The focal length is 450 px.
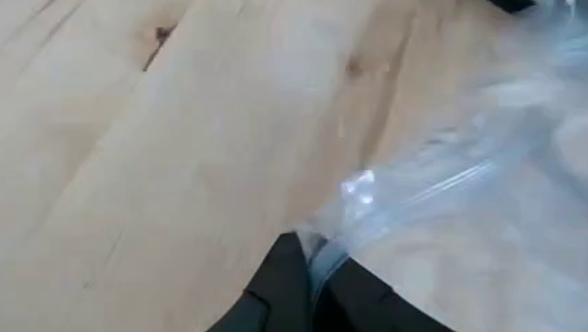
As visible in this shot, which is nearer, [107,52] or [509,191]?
[107,52]

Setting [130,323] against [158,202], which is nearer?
[130,323]

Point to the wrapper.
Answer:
(333, 249)

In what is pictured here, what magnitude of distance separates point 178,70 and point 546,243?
24.8 centimetres

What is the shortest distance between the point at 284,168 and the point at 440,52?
166mm

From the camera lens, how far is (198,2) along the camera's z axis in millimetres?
245

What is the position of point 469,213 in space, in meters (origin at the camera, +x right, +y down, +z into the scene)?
(0.104, 0.029, 0.275)

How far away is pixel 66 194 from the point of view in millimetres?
173

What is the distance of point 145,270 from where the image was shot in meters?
0.176

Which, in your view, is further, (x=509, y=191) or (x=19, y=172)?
(x=509, y=191)

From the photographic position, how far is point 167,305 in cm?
17.4

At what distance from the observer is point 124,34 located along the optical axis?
21.6cm

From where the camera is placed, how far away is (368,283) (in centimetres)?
7.8

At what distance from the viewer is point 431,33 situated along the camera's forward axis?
12.96 inches

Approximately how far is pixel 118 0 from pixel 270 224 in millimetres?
137

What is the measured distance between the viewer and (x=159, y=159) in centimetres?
19.8

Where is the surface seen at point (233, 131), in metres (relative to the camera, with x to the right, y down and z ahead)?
(-0.031, -0.017, 0.222)

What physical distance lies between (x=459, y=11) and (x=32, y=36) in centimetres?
30.0
